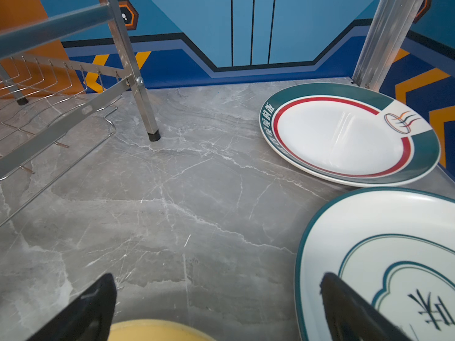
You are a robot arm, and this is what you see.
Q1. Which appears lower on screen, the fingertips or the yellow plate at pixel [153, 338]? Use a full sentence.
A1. The yellow plate at pixel [153, 338] is lower in the image.

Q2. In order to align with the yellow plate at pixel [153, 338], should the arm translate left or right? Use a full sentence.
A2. From the hand's current position, the yellow plate at pixel [153, 338] is to the left.

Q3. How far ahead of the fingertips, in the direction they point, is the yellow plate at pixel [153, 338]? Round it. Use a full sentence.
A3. The fingertips would come level with the yellow plate at pixel [153, 338] after a forward move of 0.01 metres.

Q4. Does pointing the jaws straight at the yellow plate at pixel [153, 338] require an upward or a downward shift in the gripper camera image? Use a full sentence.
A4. Per the wrist feed, pointing the jaws at the yellow plate at pixel [153, 338] needs a move down.

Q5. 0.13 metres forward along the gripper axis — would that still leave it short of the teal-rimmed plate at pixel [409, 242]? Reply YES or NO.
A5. NO

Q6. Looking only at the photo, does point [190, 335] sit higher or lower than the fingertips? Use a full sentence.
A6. In the photo, point [190, 335] appears lower than the fingertips.

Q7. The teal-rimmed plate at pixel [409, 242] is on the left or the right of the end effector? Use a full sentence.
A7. In the photo, the teal-rimmed plate at pixel [409, 242] is found to the right of the gripper.

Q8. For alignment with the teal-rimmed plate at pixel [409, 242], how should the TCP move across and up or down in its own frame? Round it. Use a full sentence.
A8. Aligning the claw with the teal-rimmed plate at pixel [409, 242] in the end effector's frame takes 0.16 metres right and 0.05 metres down.

